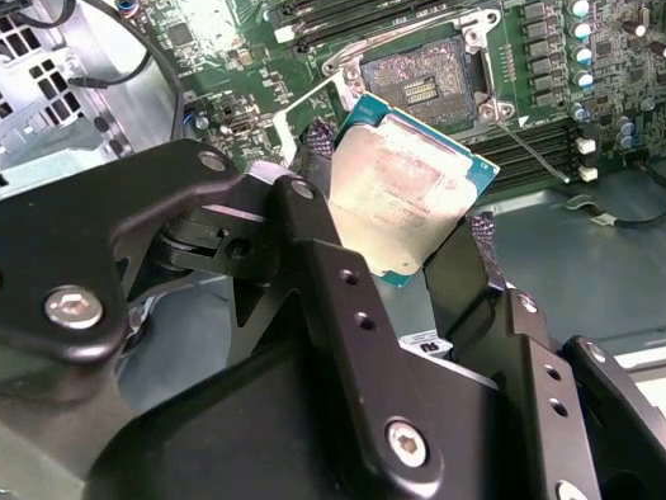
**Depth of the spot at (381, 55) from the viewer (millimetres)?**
Approximately 281 mm.

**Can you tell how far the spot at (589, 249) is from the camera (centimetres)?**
28.1 cm.

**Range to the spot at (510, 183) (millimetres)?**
Its depth is about 325 mm.

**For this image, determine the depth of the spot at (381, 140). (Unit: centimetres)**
Close to 13.8 cm.

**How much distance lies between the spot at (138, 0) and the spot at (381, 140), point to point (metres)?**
It's about 0.210 m.

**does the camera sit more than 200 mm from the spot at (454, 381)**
no

